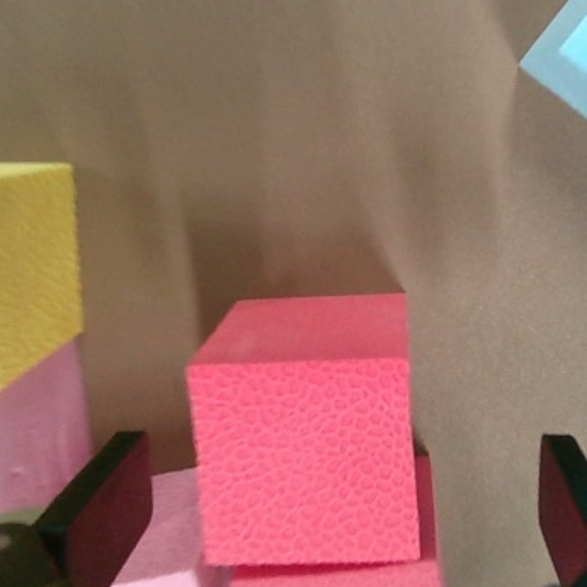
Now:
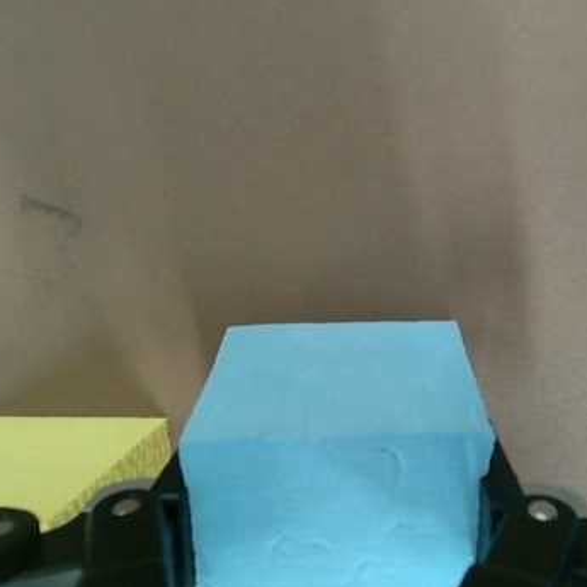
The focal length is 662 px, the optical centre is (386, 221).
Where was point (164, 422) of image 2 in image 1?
[69, 168]
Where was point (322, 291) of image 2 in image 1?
[209, 51]
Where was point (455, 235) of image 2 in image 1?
[323, 5]
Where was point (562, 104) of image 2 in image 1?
out of view
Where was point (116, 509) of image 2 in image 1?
on the gripper
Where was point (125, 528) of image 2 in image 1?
on the gripper
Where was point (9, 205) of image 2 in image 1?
out of view
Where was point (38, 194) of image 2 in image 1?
out of view
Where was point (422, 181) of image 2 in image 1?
out of view
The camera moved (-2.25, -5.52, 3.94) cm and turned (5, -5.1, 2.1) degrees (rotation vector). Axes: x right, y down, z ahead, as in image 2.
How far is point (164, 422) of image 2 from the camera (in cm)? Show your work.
Same point in image 1: (69, 168)
Lens distortion: small
With the camera's turn undone = (69, 168) rotated by (-5, 5.1, -2.1) degrees = (139, 237)
Disparity in y = 237 - 422 = -185 px
Pixels from centre = 237 - 221 = 16 px
Depth = (focal length * move down - pixels from centre * move ahead) / disparity = (662 * (-5.52) - 16 * 3.94) / (-185) = (-3654.24 - 63.04) / (-185) = -3717.28 / (-185) = 20.1 cm
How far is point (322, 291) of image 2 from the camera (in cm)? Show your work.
Same point in image 1: (209, 51)
Lens distortion: small
With the camera's turn undone = (209, 51) rotated by (-5, 5.1, -2.1) degrees = (269, 119)
Disparity in y = 119 - 291 = -172 px
Pixels from centre = 119 - 221 = -102 px
Depth = (focal length * move down - pixels from centre * move ahead) / disparity = (662 * (-5.52) - (-102) * 3.94) / (-172) = (-3654.24 - (-401.88)) / (-172) = -3252.36 / (-172) = 18.9 cm
